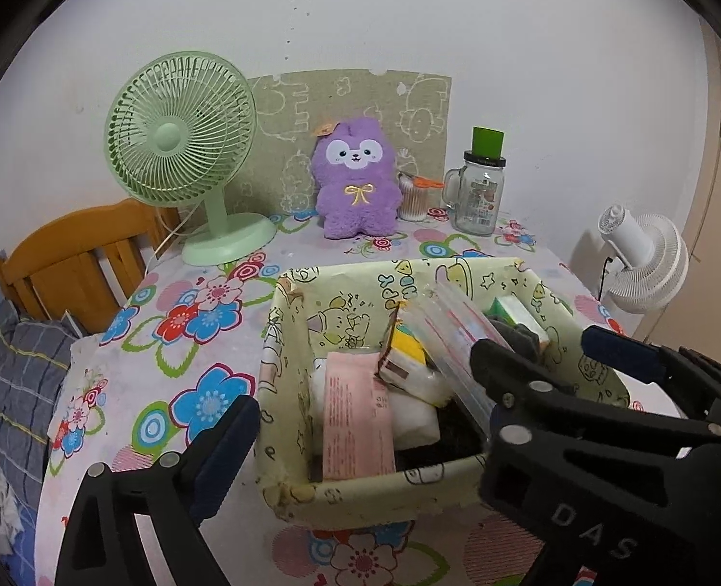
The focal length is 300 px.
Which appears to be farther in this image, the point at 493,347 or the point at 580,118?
the point at 580,118

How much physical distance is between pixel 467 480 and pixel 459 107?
23.68 inches

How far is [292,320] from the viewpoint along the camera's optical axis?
0.635ft

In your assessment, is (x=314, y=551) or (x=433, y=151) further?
(x=433, y=151)

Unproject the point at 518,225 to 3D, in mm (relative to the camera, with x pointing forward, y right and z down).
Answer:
(536, 321, -144)

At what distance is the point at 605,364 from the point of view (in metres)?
0.118

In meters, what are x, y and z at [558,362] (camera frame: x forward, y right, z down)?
(0.168, 0.136, 0.046)

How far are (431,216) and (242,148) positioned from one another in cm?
36.4

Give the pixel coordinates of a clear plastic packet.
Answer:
[457, 335]

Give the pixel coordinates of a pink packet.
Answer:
(356, 413)

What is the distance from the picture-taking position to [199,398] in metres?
0.229

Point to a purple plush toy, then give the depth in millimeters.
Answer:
(356, 181), 437 millimeters

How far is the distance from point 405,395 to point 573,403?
0.389ft

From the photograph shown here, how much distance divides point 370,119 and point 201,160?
310mm

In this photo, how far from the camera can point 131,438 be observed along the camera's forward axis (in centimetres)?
18.5

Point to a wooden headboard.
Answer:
[76,263]

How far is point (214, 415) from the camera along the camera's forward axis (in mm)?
215

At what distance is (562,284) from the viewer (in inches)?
14.39

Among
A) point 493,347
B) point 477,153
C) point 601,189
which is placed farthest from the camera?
point 601,189

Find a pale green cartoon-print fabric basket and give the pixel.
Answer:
(293, 345)

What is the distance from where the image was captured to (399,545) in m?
0.135

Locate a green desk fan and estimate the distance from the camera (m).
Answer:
(187, 157), 0.292 m

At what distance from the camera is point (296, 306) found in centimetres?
20.6
